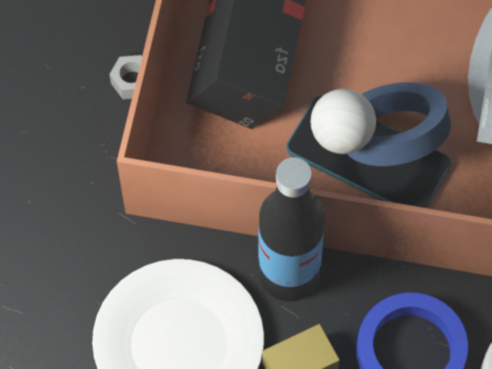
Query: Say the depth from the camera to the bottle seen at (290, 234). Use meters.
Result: 1.57 m.
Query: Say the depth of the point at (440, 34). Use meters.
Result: 1.83 m.
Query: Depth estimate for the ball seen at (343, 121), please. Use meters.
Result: 1.65 m.
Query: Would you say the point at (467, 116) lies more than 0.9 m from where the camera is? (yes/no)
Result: Yes.
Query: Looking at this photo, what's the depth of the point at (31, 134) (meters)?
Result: 1.78 m.
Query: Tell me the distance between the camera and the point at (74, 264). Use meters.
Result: 1.72 m.
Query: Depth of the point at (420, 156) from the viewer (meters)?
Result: 1.69 m.
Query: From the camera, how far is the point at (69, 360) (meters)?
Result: 1.68 m.
